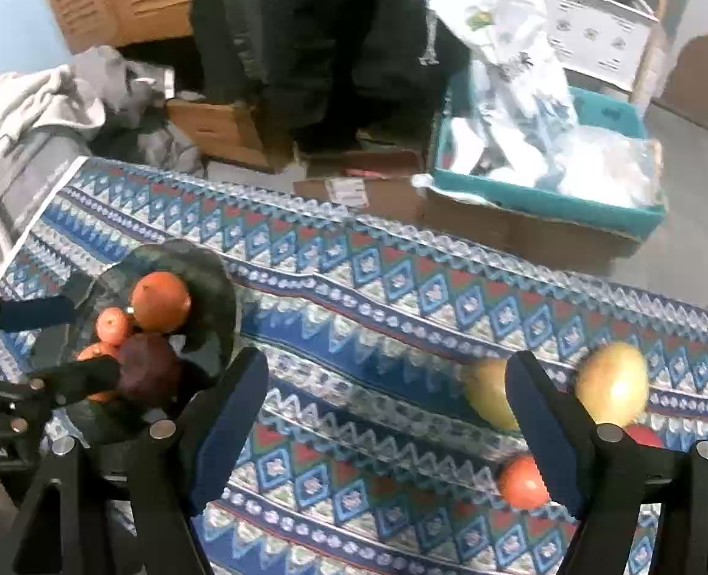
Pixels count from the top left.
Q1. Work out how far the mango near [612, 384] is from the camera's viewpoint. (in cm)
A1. Close to 24.7 cm.

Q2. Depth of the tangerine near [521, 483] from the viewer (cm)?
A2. Roughly 24.4 cm.

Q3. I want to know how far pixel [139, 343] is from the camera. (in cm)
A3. The camera is 30.9 cm from pixel [139, 343].

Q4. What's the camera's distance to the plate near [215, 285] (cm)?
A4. Estimated at 36.6 cm.

